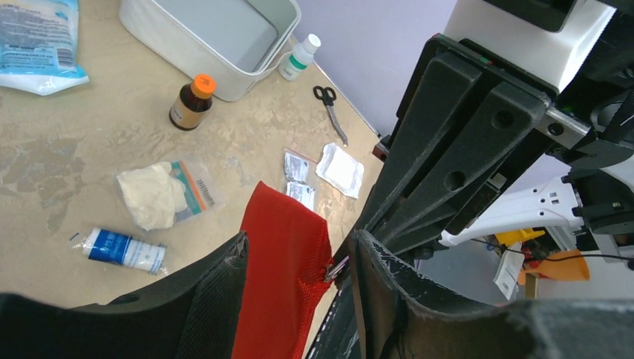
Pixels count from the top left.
Query: Any idea how wide the brown bottle is? In inches, please.
Result: 1.6 inches
